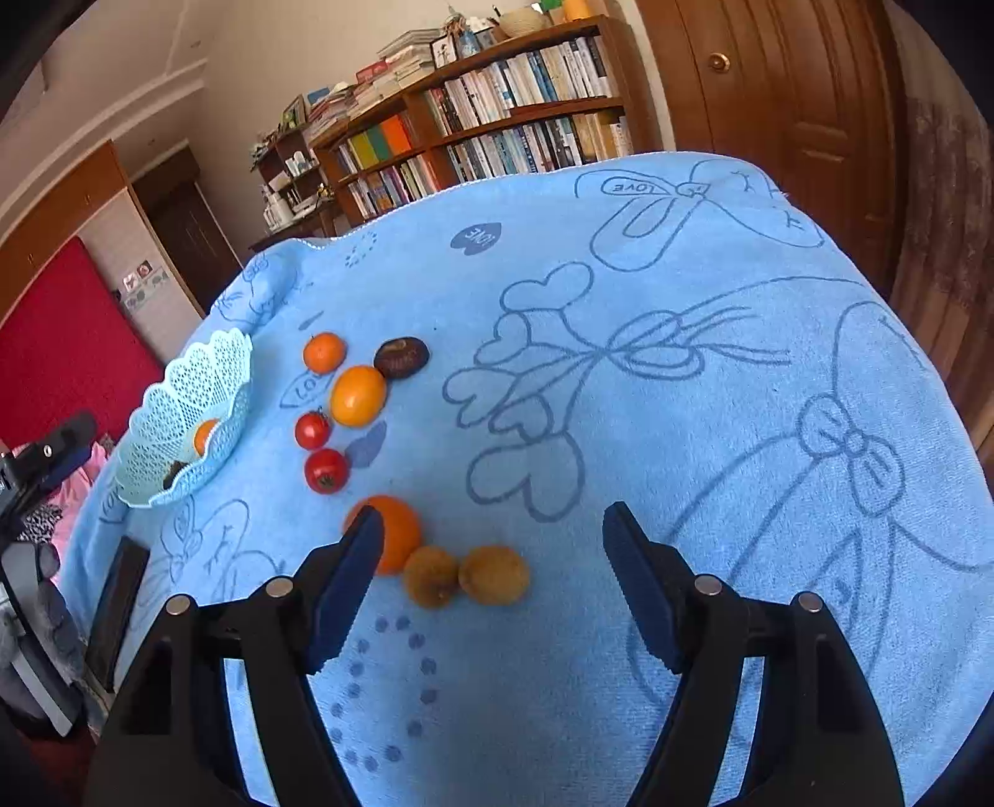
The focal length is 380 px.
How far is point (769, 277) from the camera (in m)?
0.216
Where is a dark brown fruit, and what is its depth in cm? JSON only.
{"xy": [402, 357], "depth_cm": 26.0}
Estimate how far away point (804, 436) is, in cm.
14.1
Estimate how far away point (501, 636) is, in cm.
13.6
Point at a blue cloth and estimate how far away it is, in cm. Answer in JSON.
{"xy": [647, 331], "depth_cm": 22.3}
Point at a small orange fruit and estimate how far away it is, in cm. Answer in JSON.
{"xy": [360, 388], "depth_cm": 23.9}
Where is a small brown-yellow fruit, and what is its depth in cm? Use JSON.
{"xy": [495, 575], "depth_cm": 13.6}
